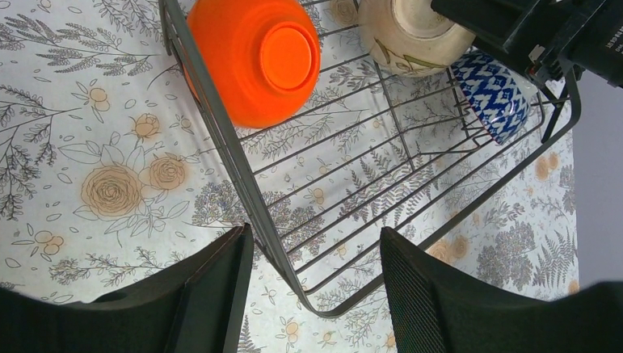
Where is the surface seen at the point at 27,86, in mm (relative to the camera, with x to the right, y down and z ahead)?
(-193, -61, 240)

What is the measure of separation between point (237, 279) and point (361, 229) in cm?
26.6

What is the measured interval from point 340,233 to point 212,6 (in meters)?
0.235

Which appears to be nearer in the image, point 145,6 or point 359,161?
point 145,6

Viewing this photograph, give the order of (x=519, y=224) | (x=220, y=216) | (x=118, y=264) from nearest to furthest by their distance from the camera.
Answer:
(x=118, y=264) < (x=220, y=216) < (x=519, y=224)

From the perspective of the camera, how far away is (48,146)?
0.244 m

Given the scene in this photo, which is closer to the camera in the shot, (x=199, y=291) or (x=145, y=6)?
(x=199, y=291)

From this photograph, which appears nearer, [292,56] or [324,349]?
[292,56]

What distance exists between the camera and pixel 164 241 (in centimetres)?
27.7

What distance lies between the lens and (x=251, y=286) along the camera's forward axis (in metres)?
0.311

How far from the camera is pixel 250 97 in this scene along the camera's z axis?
24.8cm

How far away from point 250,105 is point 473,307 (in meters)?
0.220

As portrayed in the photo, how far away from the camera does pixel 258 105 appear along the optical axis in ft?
0.837

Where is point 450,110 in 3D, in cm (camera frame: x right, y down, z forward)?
(18.3, -8.7, 45.5)

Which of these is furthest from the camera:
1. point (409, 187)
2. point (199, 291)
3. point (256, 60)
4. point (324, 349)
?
point (409, 187)

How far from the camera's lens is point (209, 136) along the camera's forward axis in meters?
0.299

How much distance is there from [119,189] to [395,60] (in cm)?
26.0

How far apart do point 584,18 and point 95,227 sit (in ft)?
1.205

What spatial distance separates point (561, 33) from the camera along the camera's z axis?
9.14 inches

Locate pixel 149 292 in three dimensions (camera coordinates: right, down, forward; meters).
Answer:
(-0.035, 0.025, 0.075)

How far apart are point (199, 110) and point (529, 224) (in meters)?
0.523

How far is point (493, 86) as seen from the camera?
0.346 m

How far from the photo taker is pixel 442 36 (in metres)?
0.293
